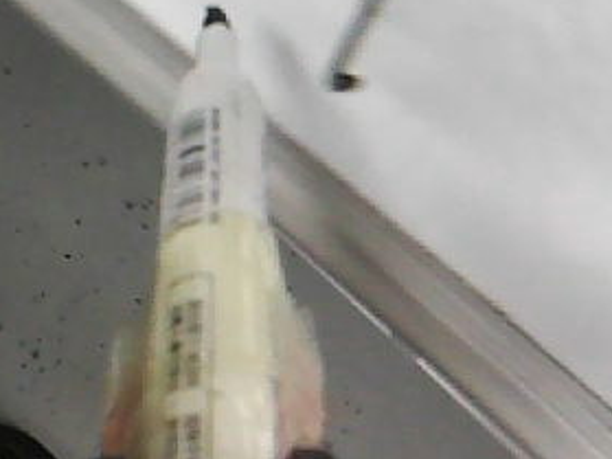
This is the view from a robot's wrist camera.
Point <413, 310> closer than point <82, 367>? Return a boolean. True
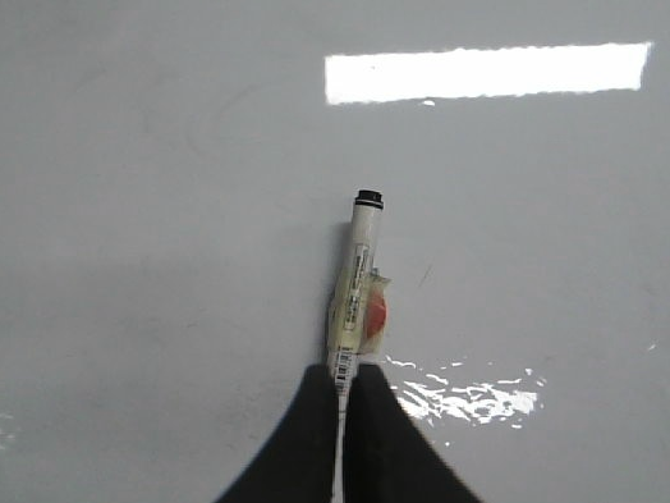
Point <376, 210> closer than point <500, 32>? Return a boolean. True
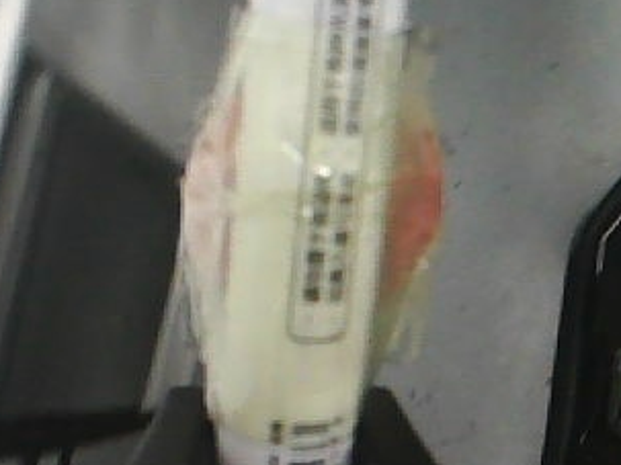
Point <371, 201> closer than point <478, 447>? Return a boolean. True
